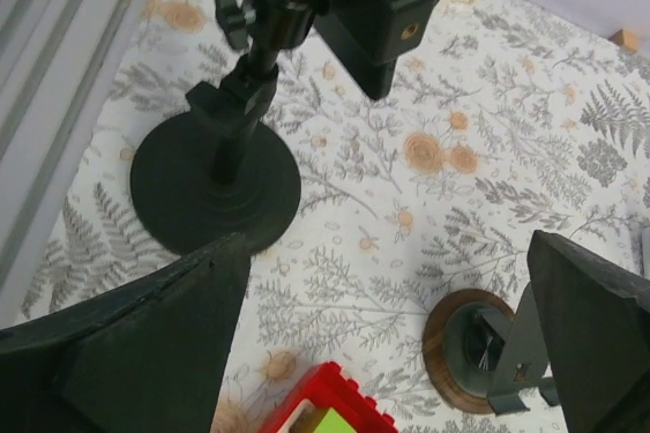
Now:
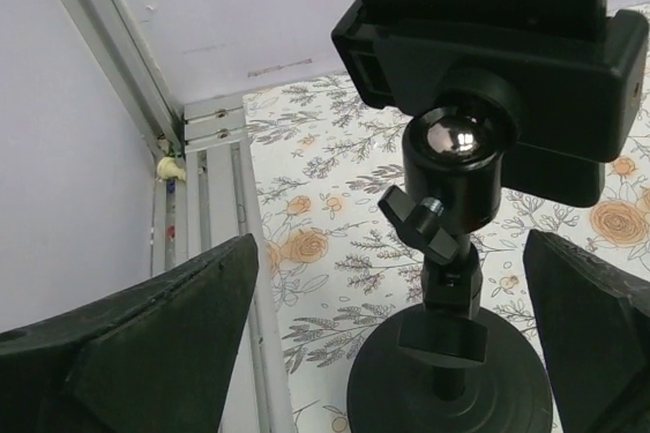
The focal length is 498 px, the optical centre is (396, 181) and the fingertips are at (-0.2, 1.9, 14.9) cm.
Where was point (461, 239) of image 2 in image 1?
[266, 54]
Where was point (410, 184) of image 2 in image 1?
out of view
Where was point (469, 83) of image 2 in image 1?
out of view
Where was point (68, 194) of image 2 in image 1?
out of view
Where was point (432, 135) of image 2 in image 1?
out of view
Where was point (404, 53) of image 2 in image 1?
out of view
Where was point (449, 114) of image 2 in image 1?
out of view
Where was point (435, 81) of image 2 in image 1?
out of view
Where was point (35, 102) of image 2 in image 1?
out of view
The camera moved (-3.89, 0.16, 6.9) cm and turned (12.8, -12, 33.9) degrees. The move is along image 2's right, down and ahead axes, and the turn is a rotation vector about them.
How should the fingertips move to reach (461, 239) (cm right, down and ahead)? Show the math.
In image 1: (266, 54)
Lens distortion: small
Without the rotation = (266, 54) rotated by (-12.8, 12, -33.9) degrees = (355, 224)
Parallax in x = 355 - 461 = -106 px
Pixels from centre = 355 - 396 = -41 px
Depth = (focal length * move right - pixels from centre * move ahead) / parallax = (498 * (-3.89) - (-41) * 6.9) / (-106) = (-1937.22 - (-282.9)) / (-106) = -1654.32 / (-106) = 15.6 cm
Right of the camera = (x - centre x) * depth / focal length = (461 - 396) * 15.6 / 498 = 2.0 cm
Down from the camera = (y - centre y) * depth / focal length = (239 - 181) * 15.6 / 498 = 1.8 cm
Offset = (right, down, depth) - fingertips = (2.0, 1.8, 15.6) - (-0.2, 1.9, 14.9) = (2.2, -0.1, 0.7) cm
Between the fingers? maybe
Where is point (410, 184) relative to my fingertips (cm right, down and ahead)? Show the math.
In image 1: out of view, so can't triangulate
Estimated depth: about 13.4 cm
Right of the camera = (x - centre x) * depth / focal length = (410 - 396) * 13.4 / 498 = 0.4 cm
Down from the camera = (y - centre y) * depth / focal length = (184 - 181) * 13.4 / 498 = 0.1 cm
Offset = (right, down, depth) - fingertips = (0.4, 0.1, 13.4) - (-0.2, 1.9, 14.9) = (0.6, -1.8, -1.5) cm
Between the fingers? no
